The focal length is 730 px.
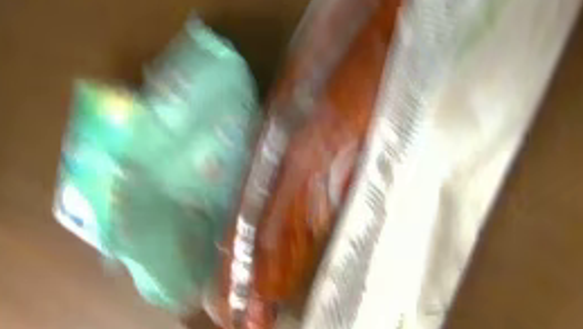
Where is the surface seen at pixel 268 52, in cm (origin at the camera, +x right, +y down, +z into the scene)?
(-1.0, -5.0, 32.2)

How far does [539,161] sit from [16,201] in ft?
1.106

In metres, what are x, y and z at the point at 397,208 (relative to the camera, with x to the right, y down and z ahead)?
(0.033, 0.014, 0.231)

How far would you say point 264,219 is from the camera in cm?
27.8

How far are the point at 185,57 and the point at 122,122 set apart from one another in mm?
50

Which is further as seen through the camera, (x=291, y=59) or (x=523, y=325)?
(x=291, y=59)

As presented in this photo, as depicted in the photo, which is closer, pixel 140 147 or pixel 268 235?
pixel 268 235

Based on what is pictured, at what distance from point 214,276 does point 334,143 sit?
3.13 inches

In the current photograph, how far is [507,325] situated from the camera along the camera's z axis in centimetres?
24.2

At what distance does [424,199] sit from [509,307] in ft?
0.163

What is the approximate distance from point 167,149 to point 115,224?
0.037 meters

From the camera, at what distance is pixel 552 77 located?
236mm

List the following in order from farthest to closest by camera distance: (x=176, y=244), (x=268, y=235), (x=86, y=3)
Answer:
(x=86, y=3)
(x=176, y=244)
(x=268, y=235)

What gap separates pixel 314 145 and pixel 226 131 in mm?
42

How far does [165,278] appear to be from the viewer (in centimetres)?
29.6

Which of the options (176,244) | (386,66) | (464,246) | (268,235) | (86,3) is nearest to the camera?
(464,246)

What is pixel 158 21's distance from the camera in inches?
14.83

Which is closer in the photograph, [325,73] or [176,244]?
[325,73]

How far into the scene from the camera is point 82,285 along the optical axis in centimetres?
40.7

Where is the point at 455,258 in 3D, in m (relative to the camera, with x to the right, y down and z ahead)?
(0.051, 0.029, 0.229)

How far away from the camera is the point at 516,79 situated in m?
0.213

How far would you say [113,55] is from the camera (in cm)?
40.1

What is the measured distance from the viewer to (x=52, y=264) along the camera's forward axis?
0.429 m
